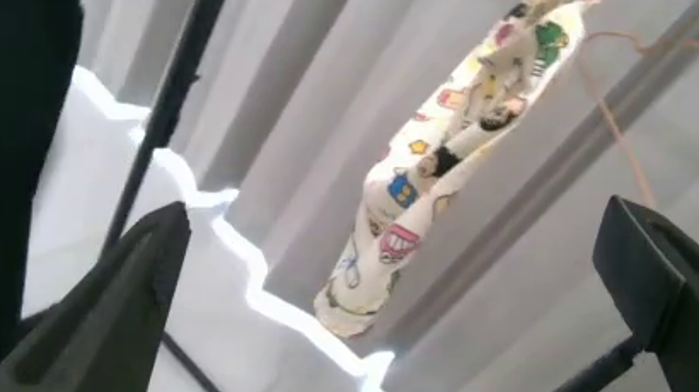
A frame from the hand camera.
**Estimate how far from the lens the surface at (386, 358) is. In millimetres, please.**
approx. 1242 mm

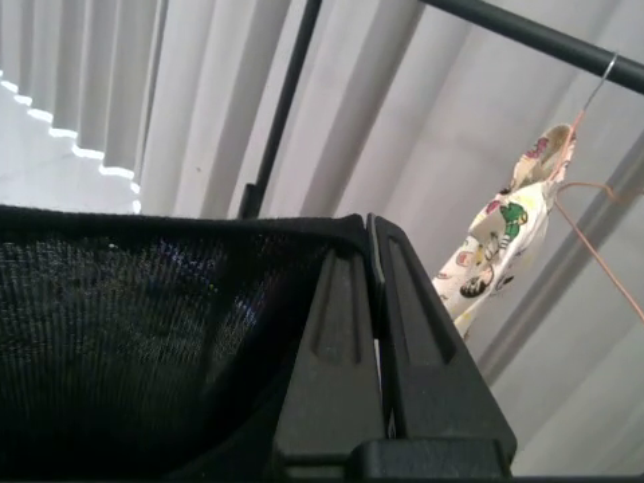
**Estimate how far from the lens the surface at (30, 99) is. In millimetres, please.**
approx. 2009 mm

